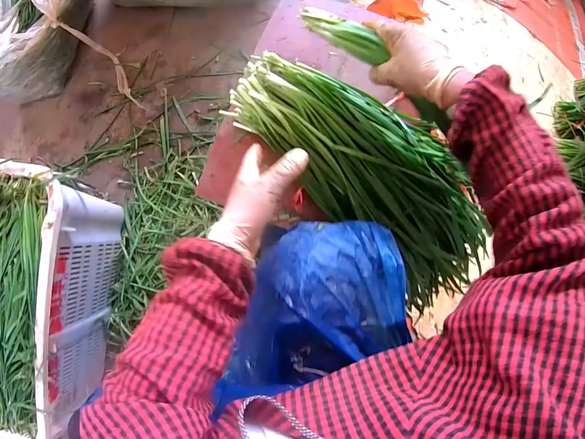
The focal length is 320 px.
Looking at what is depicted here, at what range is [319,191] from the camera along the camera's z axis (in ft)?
1.490

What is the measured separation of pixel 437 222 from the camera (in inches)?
17.49

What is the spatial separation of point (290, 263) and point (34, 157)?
99.7 centimetres

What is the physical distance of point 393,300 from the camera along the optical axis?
1.135 feet

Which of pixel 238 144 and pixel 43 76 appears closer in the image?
pixel 238 144

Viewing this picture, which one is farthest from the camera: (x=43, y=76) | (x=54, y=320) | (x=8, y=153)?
(x=8, y=153)

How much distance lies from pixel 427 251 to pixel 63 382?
77.1cm

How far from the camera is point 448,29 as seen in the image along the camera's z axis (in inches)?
32.33

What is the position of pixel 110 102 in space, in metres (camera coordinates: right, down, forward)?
(-0.525, -0.368, 0.810)

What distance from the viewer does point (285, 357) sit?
0.359m

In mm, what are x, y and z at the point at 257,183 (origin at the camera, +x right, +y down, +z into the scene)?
(-34, -37, 324)

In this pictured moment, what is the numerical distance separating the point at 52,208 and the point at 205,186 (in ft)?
0.894

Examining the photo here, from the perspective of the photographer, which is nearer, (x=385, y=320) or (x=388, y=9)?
(x=385, y=320)

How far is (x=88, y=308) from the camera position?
2.040 feet

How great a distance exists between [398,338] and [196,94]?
0.775 m

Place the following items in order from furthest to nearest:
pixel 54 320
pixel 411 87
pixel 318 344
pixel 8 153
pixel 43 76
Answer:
1. pixel 8 153
2. pixel 43 76
3. pixel 54 320
4. pixel 318 344
5. pixel 411 87

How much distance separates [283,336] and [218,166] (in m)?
0.282

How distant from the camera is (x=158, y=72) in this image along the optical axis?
0.829m

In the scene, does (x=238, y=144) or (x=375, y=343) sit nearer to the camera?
(x=375, y=343)

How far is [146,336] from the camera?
0.266m

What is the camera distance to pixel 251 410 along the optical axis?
10.91 inches

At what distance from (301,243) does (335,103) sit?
184 millimetres

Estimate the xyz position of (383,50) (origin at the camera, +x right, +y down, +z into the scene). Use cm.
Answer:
(10.4, -18.4, 30.8)
